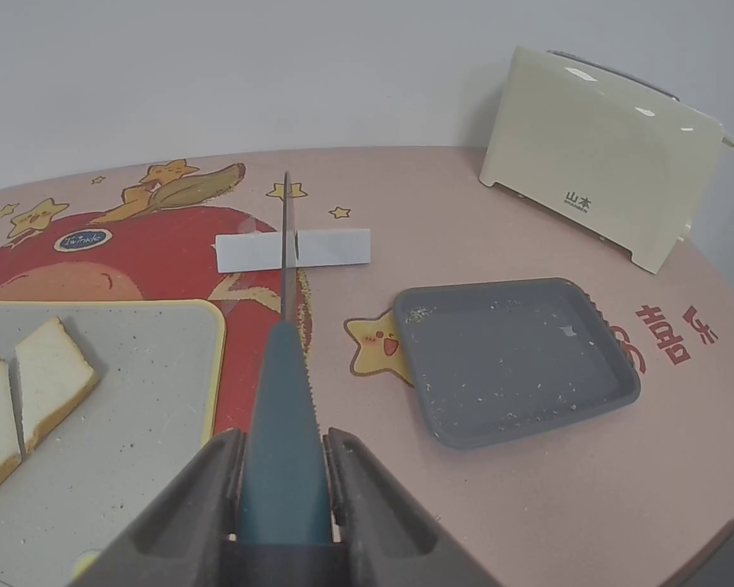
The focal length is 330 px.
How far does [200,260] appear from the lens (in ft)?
0.80

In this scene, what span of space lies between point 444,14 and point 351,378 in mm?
419

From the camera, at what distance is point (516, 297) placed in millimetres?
248

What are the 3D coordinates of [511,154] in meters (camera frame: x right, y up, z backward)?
(0.165, 0.149, -0.344)

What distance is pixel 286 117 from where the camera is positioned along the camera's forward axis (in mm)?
374

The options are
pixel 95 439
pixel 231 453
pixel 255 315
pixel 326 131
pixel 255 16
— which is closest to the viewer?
pixel 231 453

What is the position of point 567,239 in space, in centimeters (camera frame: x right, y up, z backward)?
(20.8, 5.1, -32.4)

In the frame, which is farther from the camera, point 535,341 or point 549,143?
point 549,143

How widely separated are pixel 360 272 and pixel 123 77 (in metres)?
0.37

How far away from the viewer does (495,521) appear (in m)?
0.15

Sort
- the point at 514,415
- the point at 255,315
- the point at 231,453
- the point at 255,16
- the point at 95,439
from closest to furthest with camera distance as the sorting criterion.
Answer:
the point at 231,453 < the point at 95,439 < the point at 514,415 < the point at 255,315 < the point at 255,16

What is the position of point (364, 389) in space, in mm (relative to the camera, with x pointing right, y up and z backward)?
(0, -55, -188)

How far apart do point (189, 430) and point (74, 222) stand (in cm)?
28.4

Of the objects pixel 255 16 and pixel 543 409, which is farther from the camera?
pixel 255 16

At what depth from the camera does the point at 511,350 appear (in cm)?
21.8

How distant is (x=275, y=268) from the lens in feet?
0.78

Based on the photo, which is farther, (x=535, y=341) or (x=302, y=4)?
(x=302, y=4)

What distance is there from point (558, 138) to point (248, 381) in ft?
1.17

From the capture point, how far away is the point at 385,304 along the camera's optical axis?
23.5 cm

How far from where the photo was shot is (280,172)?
1.171 ft

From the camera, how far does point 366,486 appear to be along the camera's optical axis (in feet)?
0.24

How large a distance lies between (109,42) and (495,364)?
0.50 metres

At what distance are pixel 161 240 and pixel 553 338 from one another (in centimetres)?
32.5
